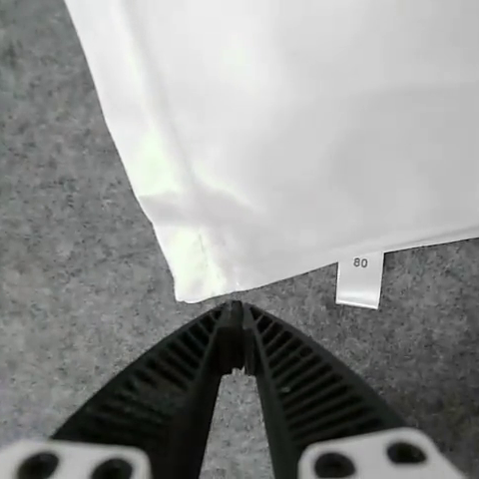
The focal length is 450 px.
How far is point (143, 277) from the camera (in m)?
0.16
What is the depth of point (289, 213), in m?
0.15
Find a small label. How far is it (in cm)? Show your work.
Location: (361, 278)
Opposite edges: (336, 277), (381, 280)
Apparent size = √((381 − 336)² + (280 − 277)²) = 45 px
True size ≈ 1.5 cm
Distance from the camera = focal length × true size / apparent size = 450 × 1.5 / 45 = 15.0 cm
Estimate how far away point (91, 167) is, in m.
0.15
